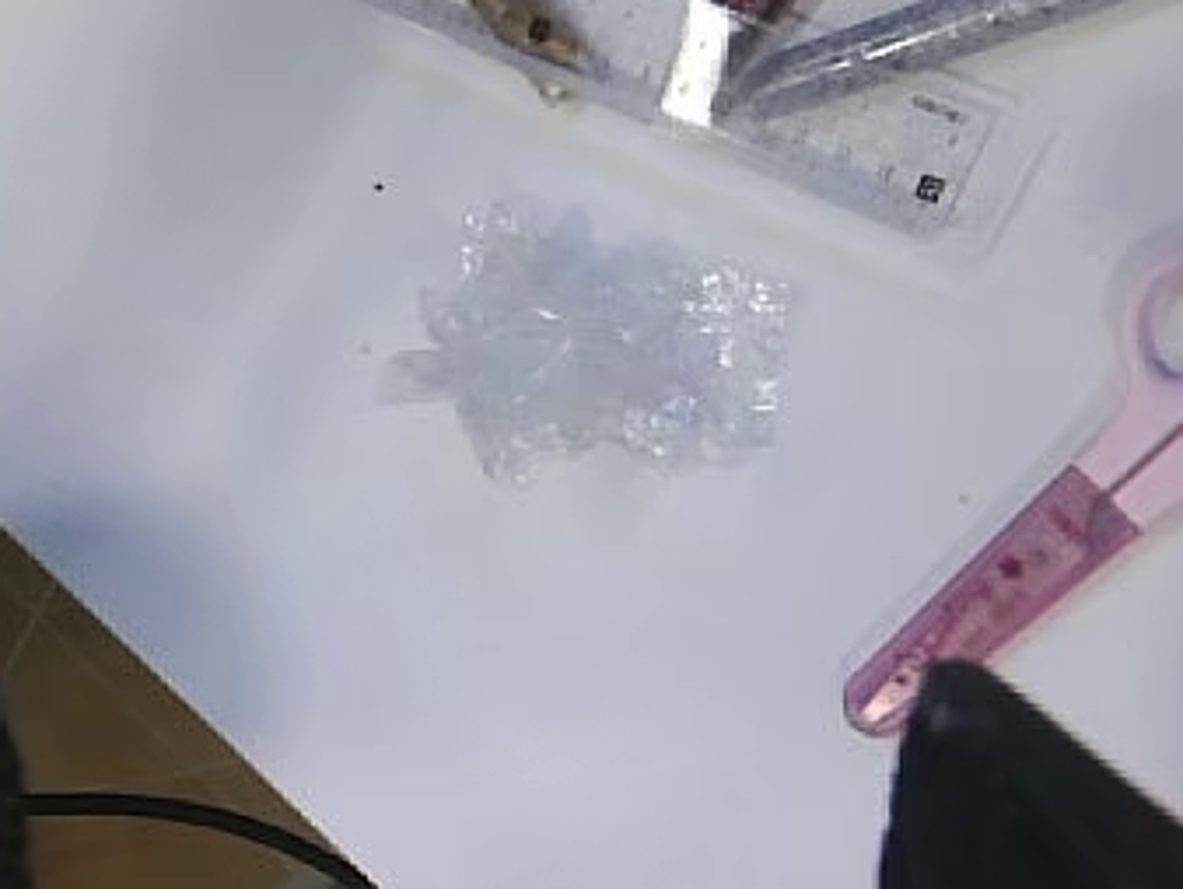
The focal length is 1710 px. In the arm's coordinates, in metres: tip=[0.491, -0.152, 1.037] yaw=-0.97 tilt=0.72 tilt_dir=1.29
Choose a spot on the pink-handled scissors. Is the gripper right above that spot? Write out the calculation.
Pink-handled scissors: at (1174, 442)
Going straight down, the gripper lands at: (1037, 599)
Gap right in the image ≈ 0.027 m
Gap up in the image ≈ 0.030 m
Image right, in the arm's axes = (cos(yaw), sin(yaw)) = (cos(-0.97), sin(-0.97)) = (0.565, -0.825)
Image up, in the arm's axes = (-sin(yaw), cos(yaw)) = (0.825, 0.565)
Move = gap right × image right + gap up × image up = 0.027 × (0.565, -0.825) + 0.030 × (0.825, 0.565) = (0.040, -0.005) m
New position = tip + move = (0.491, -0.152) + (0.040, -0.005) = (0.531, -0.157) m
Length of the move = √(0.040² + (-0.005)²) = 0.040 m
Lined up (within 0.02 m)? 0.040 ≥ 0.02, so no
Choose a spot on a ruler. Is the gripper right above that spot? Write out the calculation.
Ruler: at (925, 159)
Going straight down, the gripper lands at: (1037, 599)
Gap right in the image ≈ -0.017 m
Gap up in the image ≈ 0.089 m
Image right, in the arm's axes = (cos(yaw), sin(yaw)) = (cos(-0.97), sin(-0.97)) = (0.565, -0.825)
Image up, in the arm's axes = (-sin(yaw), cos(yaw)) = (0.825, 0.565)
Move = gap right × image right + gap up × image up = -0.017 × (0.565, -0.825) + 0.089 × (0.825, 0.565) = (0.064, 0.064) m
New position = tip + move = (0.491, -0.152) + (0.064, 0.064) = (0.555, -0.088) m
Length of the move = √(0.064² + 0.064²) = 0.091 m
Lined up (within 0.02 m)? 0.091 ≥ 0.02, so no
